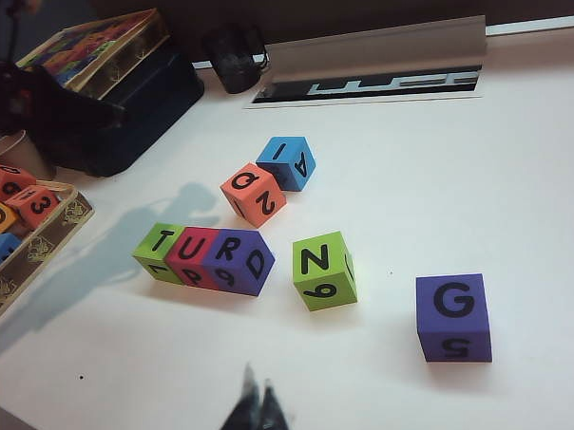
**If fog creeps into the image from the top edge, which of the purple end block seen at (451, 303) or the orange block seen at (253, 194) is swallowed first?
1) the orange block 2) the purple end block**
1) the orange block

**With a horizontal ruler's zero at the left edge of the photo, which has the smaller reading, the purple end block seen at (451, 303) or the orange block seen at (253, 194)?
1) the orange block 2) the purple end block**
1) the orange block

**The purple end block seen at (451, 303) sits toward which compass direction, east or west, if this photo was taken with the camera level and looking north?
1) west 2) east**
2) east

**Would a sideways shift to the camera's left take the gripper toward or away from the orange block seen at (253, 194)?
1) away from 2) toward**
2) toward

